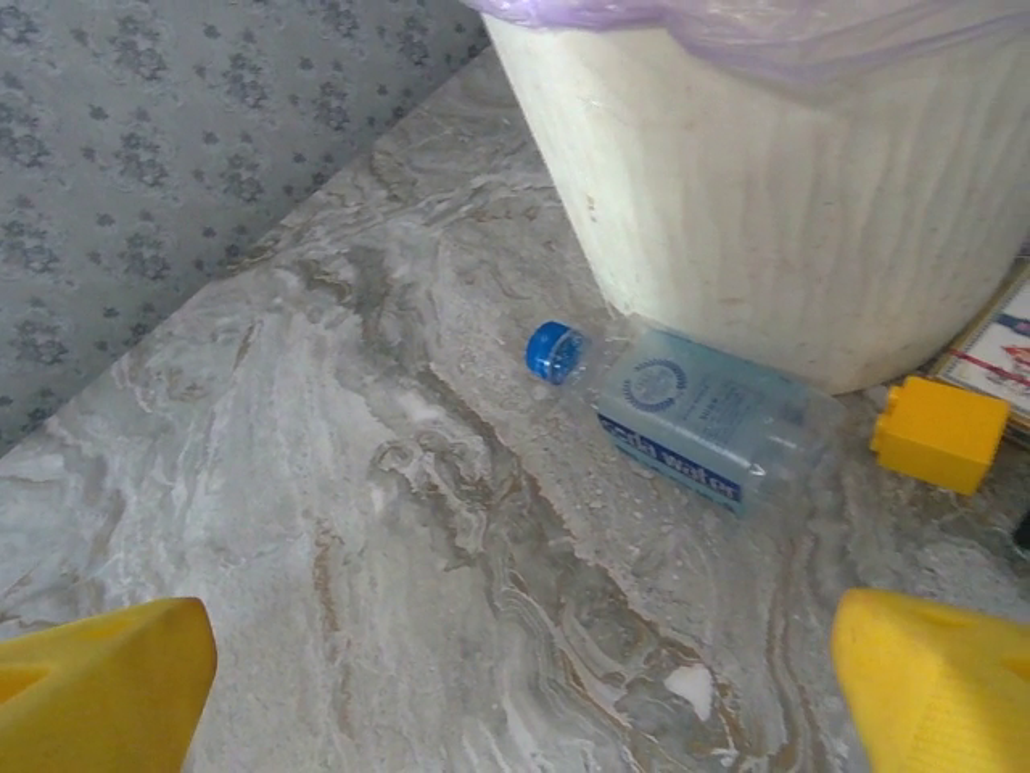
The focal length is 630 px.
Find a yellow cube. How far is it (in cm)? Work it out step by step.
Location: (939, 430)
Opposite edges: (923, 479), (953, 387)
Size in pixels = √((953 − 923)² + (479 − 387)²) = 97 px
Real size ≈ 4.2 cm
Distance from the camera = focal length × real size / size in pixels = 630 × 4.2 / 97 = 27.3 cm
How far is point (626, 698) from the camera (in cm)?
27.0
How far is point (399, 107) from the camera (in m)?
0.674
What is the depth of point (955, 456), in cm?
25.4
